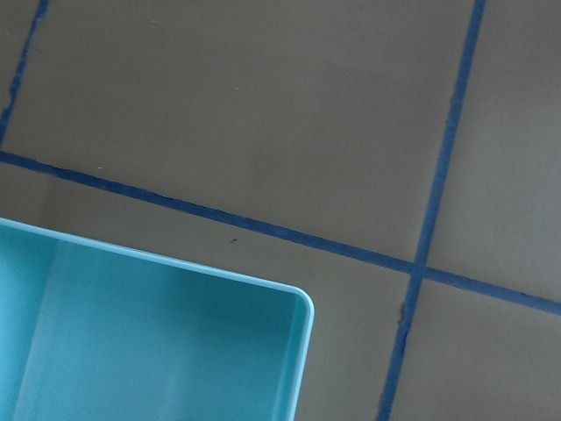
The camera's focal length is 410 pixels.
Depth of the point at (323, 82) from the viewer?
=> 37.0 cm
the depth at the point at (67, 108)?
=> 38.3 cm
Give me the depth of the point at (106, 175).
=> 37.4 cm
Less than 50 cm between the lens and the point at (493, 307)? (Y/N)
=> Y
